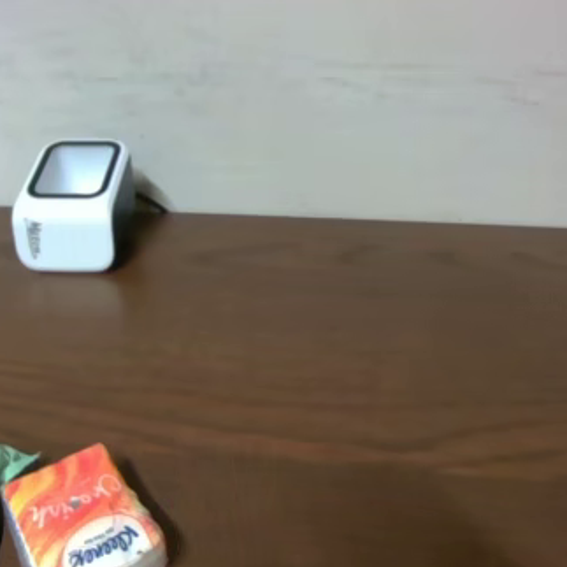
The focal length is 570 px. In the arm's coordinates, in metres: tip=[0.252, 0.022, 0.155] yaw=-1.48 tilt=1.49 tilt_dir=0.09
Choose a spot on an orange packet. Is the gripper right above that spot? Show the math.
Orange packet: at (88, 539)
Where the gripper would land: below the image
Gap right in the image ~ -0.083 m
Gap up in the image ~ 0.093 m
Image right, in the arm's axes = (cos(yaw), sin(yaw)) = (cos(-1.48), sin(-1.48)) = (0.091, -0.996)
Image up, in the arm's axes = (-sin(yaw), cos(yaw)) = (0.996, 0.091)
Move = gap right * image right + gap up * image up = -0.083 * (0.091, -0.996) + 0.093 * (0.996, 0.091) = (0.085, 0.091) m
Goal = tip + move = (0.252, 0.022) + (0.085, 0.091) = (0.337, 0.113) m
Length of the move = sqrt(0.085**2 + 0.091**2) = 0.125 m
Lined up (within 0.02 m)? 0.125 >= 0.02, so no
